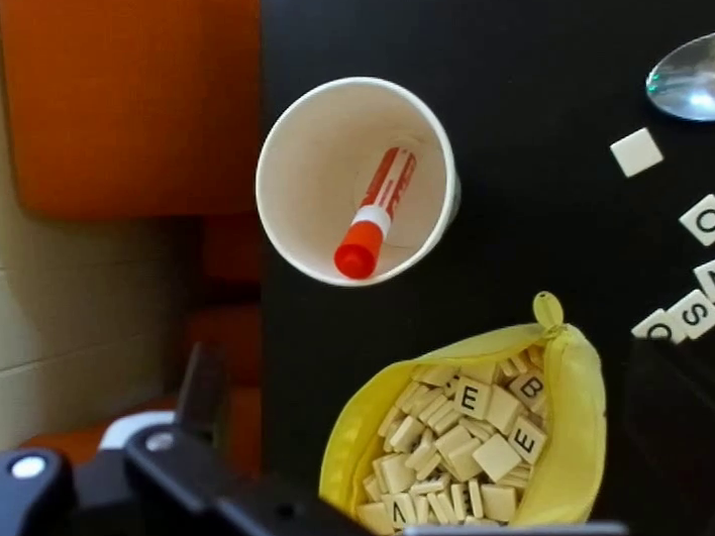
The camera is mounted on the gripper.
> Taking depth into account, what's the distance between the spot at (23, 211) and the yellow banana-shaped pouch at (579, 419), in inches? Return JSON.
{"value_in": 19.3}
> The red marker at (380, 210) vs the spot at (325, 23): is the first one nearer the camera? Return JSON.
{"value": true}
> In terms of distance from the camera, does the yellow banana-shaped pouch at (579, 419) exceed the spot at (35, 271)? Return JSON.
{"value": false}
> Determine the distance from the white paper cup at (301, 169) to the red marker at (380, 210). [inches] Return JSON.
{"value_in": 1.9}
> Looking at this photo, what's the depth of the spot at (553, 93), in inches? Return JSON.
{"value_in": 15.8}
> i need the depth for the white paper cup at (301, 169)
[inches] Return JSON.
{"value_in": 14.1}
